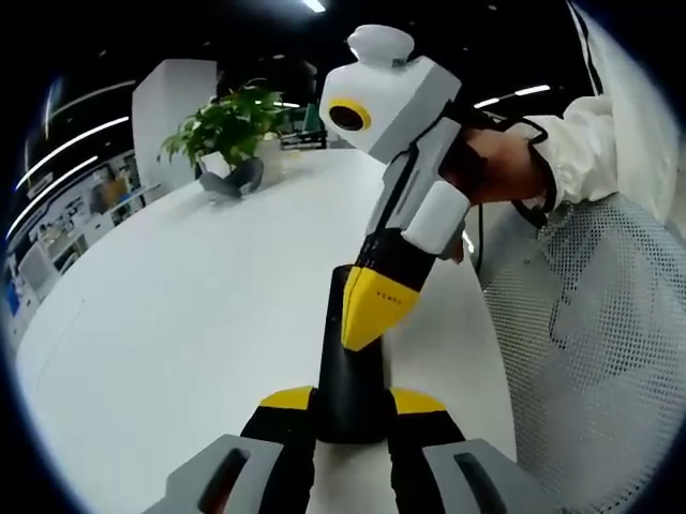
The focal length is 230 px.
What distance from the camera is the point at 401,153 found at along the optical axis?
130 millimetres

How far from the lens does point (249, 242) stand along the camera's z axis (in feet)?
0.922

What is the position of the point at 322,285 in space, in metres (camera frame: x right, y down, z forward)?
(-0.030, 0.009, 0.208)

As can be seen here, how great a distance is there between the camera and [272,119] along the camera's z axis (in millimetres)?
465

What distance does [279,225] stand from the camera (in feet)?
1.054

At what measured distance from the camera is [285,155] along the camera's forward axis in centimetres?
62.8

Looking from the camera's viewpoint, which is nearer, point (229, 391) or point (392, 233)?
point (392, 233)

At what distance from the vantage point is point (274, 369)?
13.6 cm

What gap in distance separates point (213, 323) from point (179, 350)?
0.042 meters

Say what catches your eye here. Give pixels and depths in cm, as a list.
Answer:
- remote control (348, 375): 10.9 cm
- white table (182, 321): 16.5 cm

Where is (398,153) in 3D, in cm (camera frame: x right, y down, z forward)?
(2.8, -7.8, 12.9)

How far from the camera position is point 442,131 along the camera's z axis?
3.33 inches

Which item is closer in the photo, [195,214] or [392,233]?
[392,233]

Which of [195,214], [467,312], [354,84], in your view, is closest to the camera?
[354,84]

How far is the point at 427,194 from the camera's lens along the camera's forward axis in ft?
0.289

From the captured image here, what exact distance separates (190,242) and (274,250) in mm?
177

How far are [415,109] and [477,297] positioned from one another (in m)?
0.167

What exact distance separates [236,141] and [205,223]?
9.87 inches
